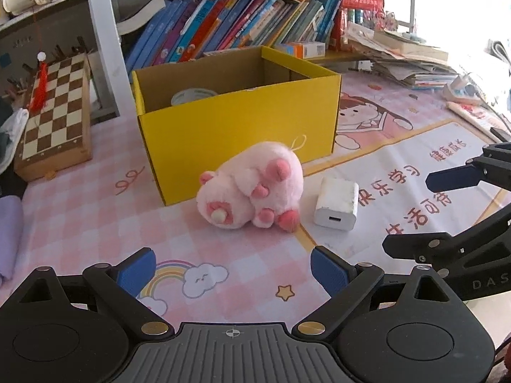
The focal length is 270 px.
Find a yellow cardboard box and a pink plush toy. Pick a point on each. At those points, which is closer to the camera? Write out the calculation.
Yellow cardboard box: pixel (276, 96), depth ≈ 27.1 cm
Pink plush toy: pixel (266, 173), depth ≈ 23.2 cm
Depths: 23.2 < 27.1
Answer: pink plush toy
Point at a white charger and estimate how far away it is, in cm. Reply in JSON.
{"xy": [337, 202], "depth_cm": 25.5}
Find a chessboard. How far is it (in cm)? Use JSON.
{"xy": [55, 141], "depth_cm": 36.9}
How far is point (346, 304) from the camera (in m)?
0.069
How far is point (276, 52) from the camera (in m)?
0.404
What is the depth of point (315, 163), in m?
0.350
